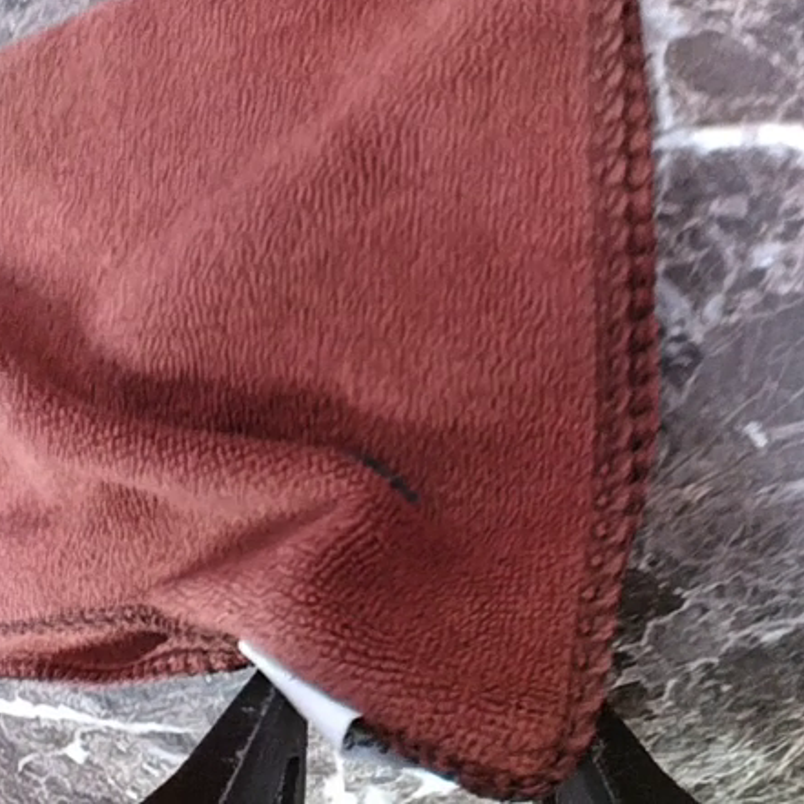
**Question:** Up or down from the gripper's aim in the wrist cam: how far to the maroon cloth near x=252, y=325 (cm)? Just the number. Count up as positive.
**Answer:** +5.4

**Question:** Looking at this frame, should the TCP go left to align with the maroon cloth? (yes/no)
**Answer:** yes

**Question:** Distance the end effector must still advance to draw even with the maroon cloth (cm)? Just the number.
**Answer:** 2.2

